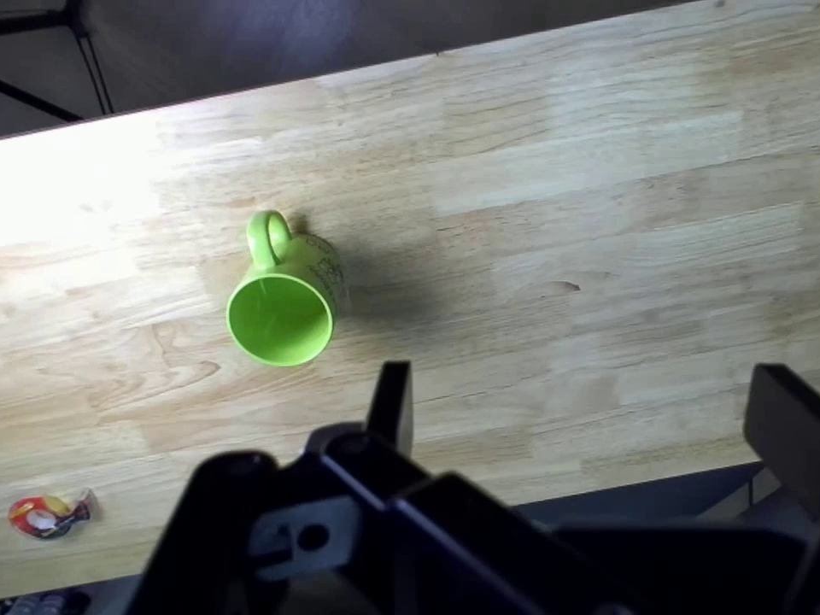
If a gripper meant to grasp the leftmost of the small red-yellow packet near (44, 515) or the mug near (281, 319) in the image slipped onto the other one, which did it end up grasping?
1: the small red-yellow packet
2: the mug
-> 2
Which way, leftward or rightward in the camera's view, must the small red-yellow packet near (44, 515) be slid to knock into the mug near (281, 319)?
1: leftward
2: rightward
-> 2
